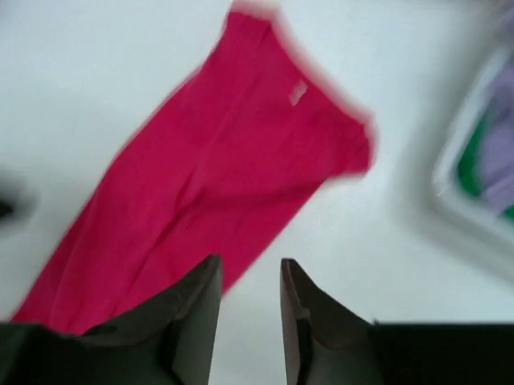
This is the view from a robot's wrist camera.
**Is the crimson t-shirt seen at [219, 175] positioned to the left or right of the gripper in this frame?**
left

**Is the gripper going to be short of the white basket seen at [467, 216] even after moving 10 centimetres in the direction it points? Return a boolean.**
true

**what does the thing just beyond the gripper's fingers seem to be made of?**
it looks like soft fabric.

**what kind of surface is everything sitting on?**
a plain white surface

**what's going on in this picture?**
a dark two-fingered gripper is over a crumpled crimson cloth, with part of a white container holding purple and green things off to the right.

